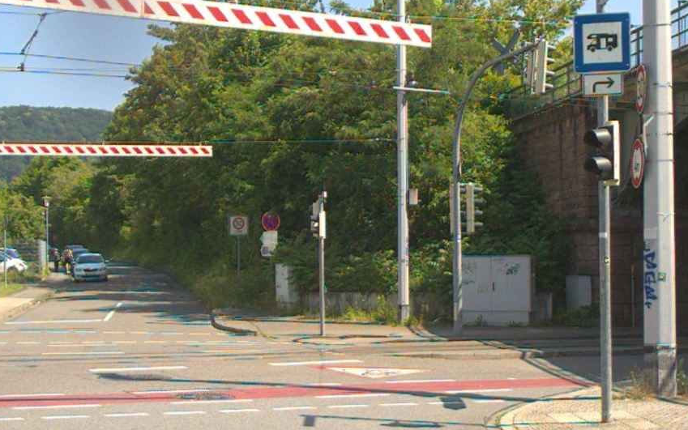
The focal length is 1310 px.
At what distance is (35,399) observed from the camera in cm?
1556

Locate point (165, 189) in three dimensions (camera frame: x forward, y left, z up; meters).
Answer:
(62.08, 8.45, 1.13)

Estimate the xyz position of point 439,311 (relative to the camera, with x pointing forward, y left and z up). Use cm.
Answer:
(3522, -257, -248)

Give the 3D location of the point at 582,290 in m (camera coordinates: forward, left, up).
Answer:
(34.02, -6.21, -1.87)

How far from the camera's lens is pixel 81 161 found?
108 feet

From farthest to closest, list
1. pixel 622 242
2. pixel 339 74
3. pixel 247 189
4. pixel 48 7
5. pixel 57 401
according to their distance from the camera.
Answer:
pixel 247 189 > pixel 339 74 > pixel 622 242 > pixel 57 401 > pixel 48 7

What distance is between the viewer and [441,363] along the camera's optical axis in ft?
70.3

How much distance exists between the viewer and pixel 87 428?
1298 centimetres

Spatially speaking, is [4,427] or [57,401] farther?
[57,401]

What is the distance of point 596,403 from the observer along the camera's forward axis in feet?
52.3

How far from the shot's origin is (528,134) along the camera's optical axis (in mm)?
39672

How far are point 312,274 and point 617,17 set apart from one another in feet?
76.0

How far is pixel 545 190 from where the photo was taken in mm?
37857

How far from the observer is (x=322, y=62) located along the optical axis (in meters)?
41.6

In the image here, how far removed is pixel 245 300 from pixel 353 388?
23.5 metres

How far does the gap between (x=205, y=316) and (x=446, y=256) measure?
7.43 m

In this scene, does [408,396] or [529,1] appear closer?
[408,396]

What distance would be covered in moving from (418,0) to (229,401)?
98.0 ft

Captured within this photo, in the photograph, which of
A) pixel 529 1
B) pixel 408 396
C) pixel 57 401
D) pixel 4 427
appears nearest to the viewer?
pixel 4 427

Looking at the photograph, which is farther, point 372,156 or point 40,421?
point 372,156

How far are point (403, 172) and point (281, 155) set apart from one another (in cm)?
618

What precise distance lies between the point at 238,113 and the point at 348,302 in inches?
289

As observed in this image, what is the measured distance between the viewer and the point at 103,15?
46.5 ft
